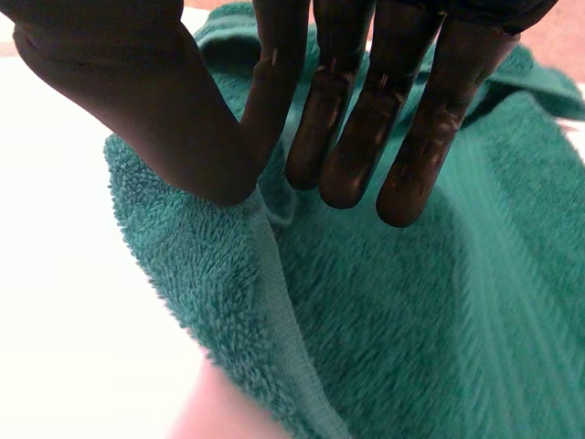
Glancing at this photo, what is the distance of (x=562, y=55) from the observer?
1.786 ft

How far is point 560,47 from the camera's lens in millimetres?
540

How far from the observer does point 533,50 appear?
1.832 ft

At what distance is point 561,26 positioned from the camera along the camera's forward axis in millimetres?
530
